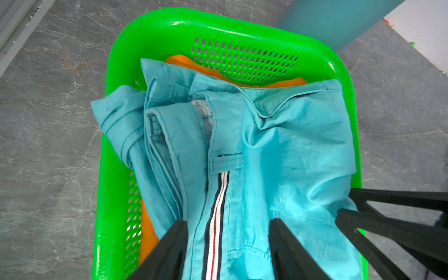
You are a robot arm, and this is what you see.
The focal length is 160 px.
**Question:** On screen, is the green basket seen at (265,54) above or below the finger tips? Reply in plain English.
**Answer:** In the picture, the green basket seen at (265,54) is above the finger tips.

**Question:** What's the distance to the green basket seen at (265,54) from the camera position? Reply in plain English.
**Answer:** 18.5 cm or so.

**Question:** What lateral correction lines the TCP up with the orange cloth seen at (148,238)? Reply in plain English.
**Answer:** I'd say 7.4 cm to the left.

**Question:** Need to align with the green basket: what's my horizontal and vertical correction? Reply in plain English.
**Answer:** That's 4.7 cm to the right and 8.6 cm up.

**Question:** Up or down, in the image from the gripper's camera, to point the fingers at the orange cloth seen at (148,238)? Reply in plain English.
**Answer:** Shift down, then it points at the orange cloth seen at (148,238).

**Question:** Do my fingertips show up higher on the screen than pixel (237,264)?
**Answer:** Yes.

